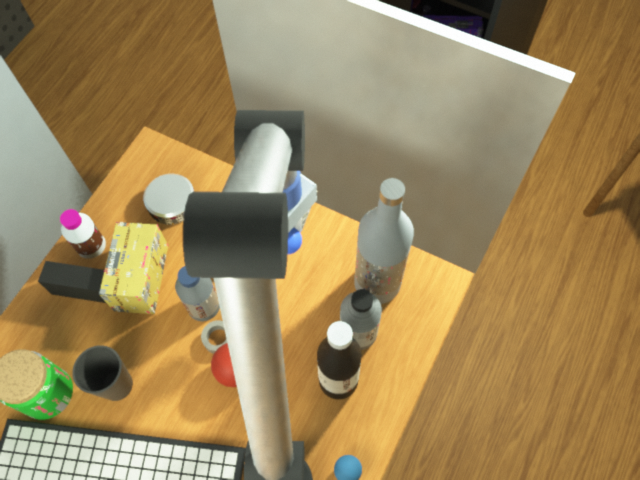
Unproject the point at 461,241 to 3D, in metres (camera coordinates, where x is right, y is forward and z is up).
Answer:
(0.341, 1.594, -0.004)

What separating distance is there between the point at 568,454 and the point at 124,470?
1206 mm

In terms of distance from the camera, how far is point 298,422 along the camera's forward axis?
0.980m

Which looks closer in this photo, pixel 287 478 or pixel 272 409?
pixel 272 409

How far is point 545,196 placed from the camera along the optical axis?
2022 mm

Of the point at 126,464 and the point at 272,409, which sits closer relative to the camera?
the point at 272,409

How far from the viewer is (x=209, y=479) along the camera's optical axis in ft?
3.057

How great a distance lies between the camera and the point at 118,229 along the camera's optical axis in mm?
1037

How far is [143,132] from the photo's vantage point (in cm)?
121.1

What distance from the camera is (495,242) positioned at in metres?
1.957

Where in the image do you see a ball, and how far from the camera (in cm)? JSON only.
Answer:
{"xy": [348, 468], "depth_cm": 91.3}

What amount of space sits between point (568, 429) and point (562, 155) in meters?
0.850

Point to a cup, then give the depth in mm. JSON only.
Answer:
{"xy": [102, 373], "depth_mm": 998}

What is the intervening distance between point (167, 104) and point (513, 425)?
145.6 centimetres

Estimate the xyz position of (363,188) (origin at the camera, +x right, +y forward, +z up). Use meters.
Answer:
(0.106, 1.607, 0.125)

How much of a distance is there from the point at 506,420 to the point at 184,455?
1053 mm

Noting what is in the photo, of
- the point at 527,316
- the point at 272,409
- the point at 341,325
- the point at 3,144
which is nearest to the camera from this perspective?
the point at 272,409

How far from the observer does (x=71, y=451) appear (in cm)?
95.2

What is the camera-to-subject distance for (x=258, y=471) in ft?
2.437
